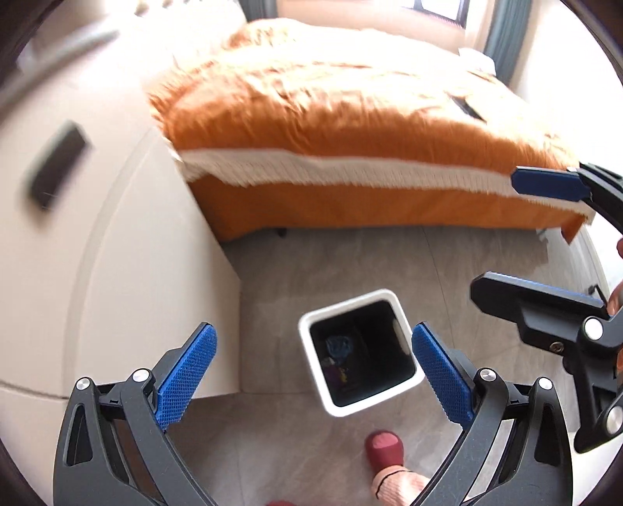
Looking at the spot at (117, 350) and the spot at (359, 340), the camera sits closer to the spot at (117, 350).
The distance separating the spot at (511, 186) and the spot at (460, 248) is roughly 15 inches.
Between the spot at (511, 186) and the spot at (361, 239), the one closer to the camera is the spot at (511, 186).
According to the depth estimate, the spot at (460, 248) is 34 inches from the camera.
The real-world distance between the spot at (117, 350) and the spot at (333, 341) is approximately 21 inches.
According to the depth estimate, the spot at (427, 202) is 25 inches from the camera.
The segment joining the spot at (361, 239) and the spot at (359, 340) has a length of 15 inches.
